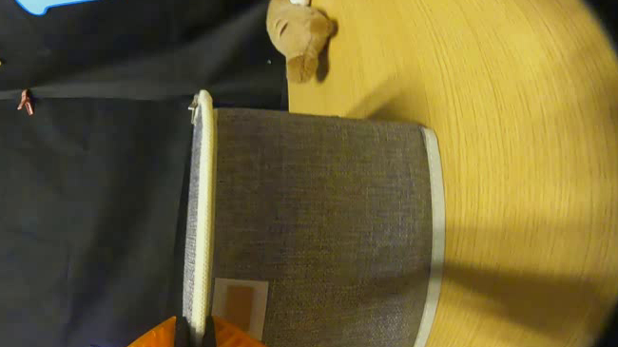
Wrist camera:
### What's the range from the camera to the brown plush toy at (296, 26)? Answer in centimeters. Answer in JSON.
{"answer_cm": 42.8}

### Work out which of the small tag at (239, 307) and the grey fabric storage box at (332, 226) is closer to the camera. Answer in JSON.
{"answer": "small tag"}

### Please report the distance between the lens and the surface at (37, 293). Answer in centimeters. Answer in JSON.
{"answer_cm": 78.4}

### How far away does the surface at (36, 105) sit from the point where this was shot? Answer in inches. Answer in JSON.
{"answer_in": 34.8}

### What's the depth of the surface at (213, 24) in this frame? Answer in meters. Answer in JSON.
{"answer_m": 0.691}

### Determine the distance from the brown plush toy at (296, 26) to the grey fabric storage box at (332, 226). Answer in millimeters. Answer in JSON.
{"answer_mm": 379}

